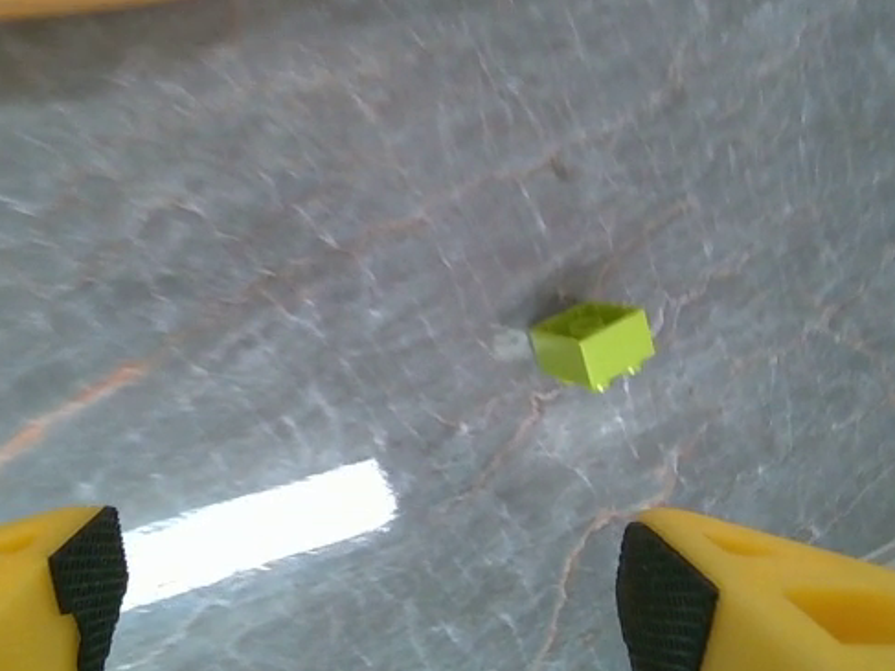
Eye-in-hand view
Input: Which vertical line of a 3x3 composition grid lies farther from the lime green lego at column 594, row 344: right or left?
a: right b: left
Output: b
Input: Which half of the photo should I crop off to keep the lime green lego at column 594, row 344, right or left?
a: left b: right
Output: a
